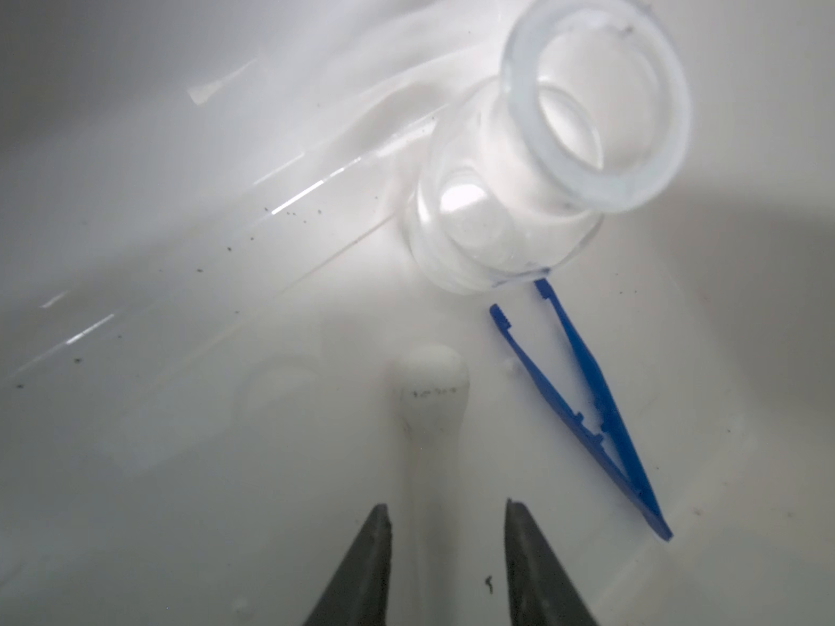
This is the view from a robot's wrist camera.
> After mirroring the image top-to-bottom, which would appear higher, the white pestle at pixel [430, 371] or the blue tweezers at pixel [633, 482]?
the blue tweezers
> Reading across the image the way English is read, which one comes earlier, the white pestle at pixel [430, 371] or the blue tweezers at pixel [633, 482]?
the white pestle
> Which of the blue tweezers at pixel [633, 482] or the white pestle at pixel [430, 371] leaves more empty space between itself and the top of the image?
the blue tweezers
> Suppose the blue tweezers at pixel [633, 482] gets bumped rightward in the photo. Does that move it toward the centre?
no
